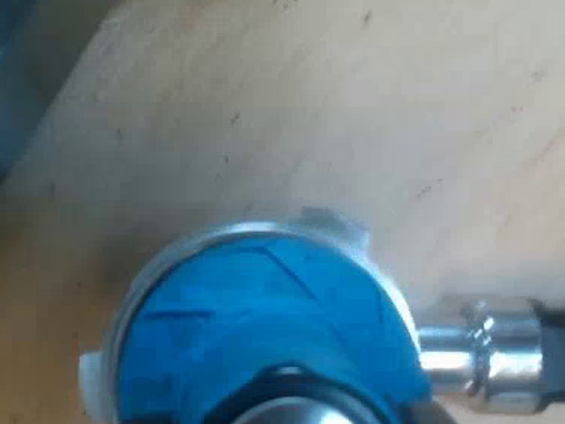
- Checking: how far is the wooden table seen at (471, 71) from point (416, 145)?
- 22 mm
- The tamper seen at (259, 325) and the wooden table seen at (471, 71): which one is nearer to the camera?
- The tamper
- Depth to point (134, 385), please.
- 137 mm
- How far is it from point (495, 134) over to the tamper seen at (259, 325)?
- 114 mm
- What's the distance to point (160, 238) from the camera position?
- 205 mm
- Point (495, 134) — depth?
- 222 mm
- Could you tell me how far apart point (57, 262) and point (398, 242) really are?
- 79 mm
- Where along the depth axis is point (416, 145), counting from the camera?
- 219 mm
